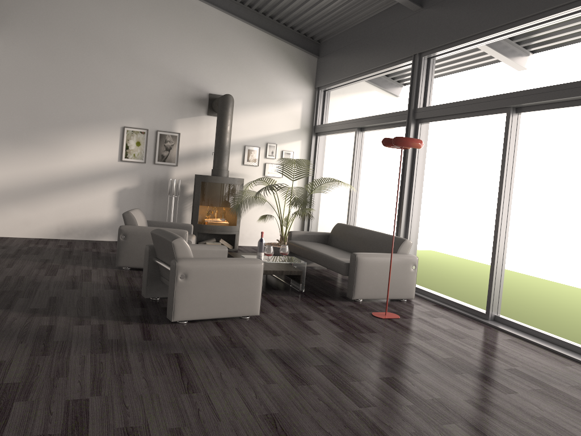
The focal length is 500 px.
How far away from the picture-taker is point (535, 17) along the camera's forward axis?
484 cm

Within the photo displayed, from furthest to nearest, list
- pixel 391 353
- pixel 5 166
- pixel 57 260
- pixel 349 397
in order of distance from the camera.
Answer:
pixel 5 166
pixel 57 260
pixel 391 353
pixel 349 397

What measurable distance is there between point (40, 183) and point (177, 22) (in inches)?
138

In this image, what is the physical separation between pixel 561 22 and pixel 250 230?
5.83m

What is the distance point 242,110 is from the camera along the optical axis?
29.9 feet

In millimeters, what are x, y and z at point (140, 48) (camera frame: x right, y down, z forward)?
(-2496, -2503, 8395)

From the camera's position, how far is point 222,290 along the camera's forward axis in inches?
170

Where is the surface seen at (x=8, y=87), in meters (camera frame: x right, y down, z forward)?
(-4.34, -1.70, 7.73)

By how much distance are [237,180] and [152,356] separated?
5218mm

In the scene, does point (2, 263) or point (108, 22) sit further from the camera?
point (108, 22)

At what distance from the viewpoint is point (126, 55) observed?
8.32 meters

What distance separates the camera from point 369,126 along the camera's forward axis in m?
7.77

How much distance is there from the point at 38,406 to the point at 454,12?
18.6 feet

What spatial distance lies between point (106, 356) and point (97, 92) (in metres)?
5.92

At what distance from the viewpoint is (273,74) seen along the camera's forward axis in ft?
30.4

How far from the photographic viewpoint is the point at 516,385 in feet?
11.5

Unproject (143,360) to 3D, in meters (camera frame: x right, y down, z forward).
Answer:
(-0.97, 1.07, 3.33)

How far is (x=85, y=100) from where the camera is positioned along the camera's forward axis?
8144mm

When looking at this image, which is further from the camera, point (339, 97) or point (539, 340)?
point (339, 97)

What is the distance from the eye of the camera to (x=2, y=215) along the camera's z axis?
25.7ft

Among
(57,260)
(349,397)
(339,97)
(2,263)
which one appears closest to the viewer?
(349,397)

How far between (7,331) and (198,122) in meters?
5.67

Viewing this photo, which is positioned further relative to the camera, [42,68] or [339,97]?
[339,97]
